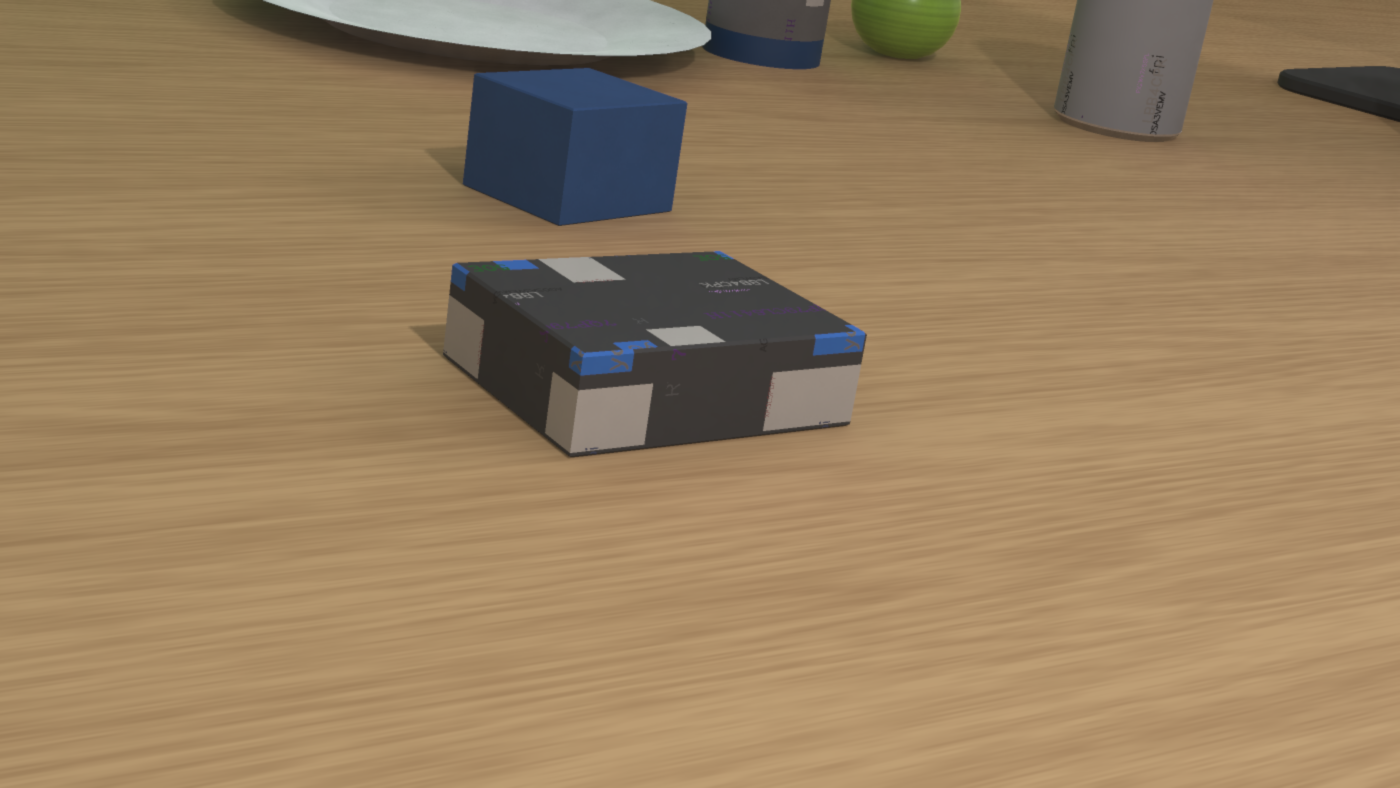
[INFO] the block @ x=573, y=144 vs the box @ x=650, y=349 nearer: The box.
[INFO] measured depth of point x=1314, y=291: 69.3 centimetres.
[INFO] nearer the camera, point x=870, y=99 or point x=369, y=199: Point x=369, y=199.
